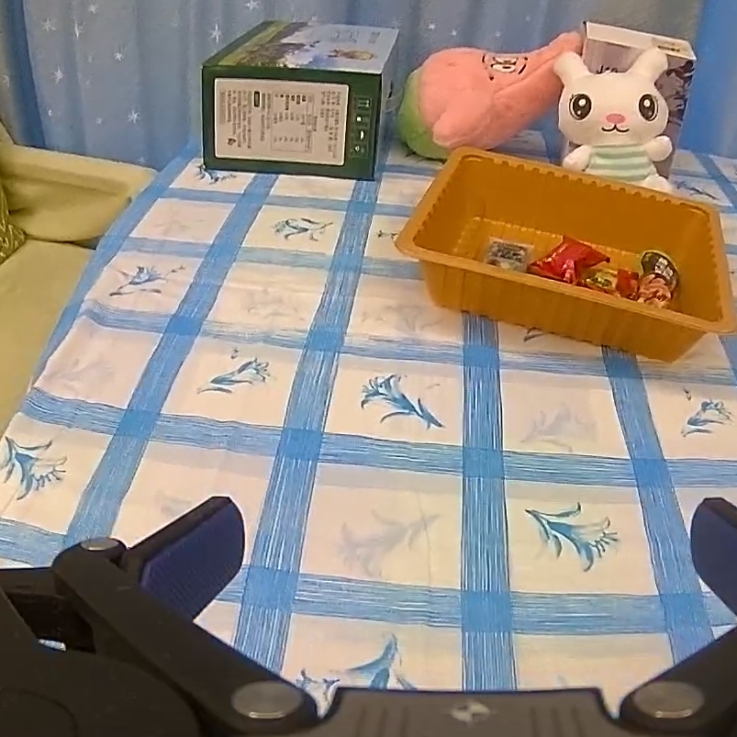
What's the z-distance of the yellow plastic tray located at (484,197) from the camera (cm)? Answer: The yellow plastic tray located at (484,197) sits about 69.0 centimetres away.
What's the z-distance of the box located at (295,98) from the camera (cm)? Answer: The box located at (295,98) sits about 69.7 centimetres away.
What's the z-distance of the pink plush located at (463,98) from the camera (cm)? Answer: The pink plush located at (463,98) sits about 76.1 centimetres away.
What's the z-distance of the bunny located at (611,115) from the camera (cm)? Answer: The bunny located at (611,115) sits about 70.6 centimetres away.
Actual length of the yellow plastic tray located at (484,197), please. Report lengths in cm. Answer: Around 27.4 centimetres, longest side.
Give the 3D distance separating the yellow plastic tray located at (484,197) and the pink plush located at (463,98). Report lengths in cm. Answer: Roughly 15.3 centimetres.
